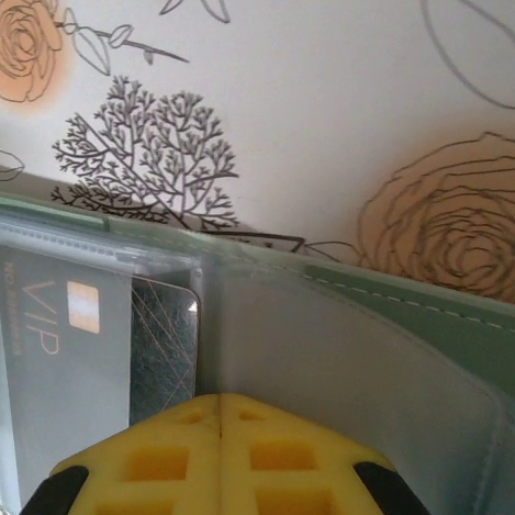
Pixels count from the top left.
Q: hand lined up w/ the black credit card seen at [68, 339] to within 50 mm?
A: Yes
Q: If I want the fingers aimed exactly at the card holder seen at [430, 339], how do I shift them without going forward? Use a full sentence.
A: Lining the jaws up with the card holder seen at [430, 339] requires a translation of 37 mm right and 26 mm up.
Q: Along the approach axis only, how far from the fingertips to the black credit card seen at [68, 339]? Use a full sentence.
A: Looking down the gripper's axis, the fingertips are behind the black credit card seen at [68, 339] by 19 mm.
